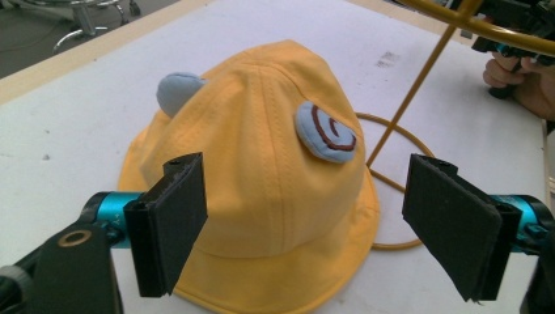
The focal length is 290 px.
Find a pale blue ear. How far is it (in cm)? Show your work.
Position in the image: (329, 139)
Opposite edges: (296, 116), (352, 156)
Apparent size = √((352 − 296)² + (156 − 116)²) = 69 px
Actual size ≈ 4.1 cm
Distance from the camera = focal length × actual size / apparent size = 290 × 4.1 / 69 = 17.2 cm
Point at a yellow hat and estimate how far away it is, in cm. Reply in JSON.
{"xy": [284, 244], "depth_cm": 16.7}
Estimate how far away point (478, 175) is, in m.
0.293
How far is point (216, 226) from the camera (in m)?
0.161
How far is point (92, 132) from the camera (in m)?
0.274
